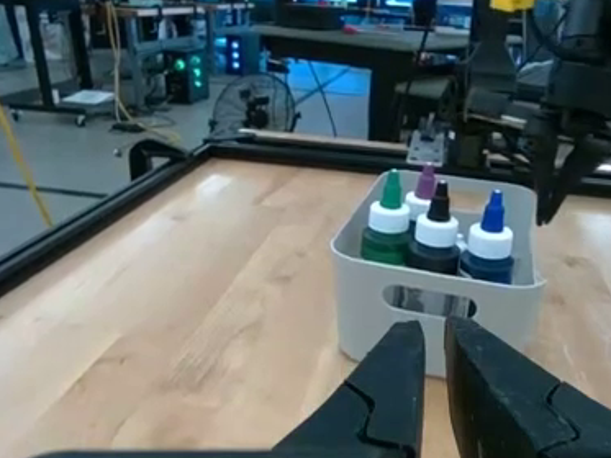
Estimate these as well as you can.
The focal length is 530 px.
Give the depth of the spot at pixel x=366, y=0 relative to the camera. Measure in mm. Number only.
1405
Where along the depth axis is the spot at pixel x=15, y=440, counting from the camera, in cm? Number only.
31.2
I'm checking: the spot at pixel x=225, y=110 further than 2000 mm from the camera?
yes
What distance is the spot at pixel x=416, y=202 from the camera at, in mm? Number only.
358
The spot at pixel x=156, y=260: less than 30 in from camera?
yes
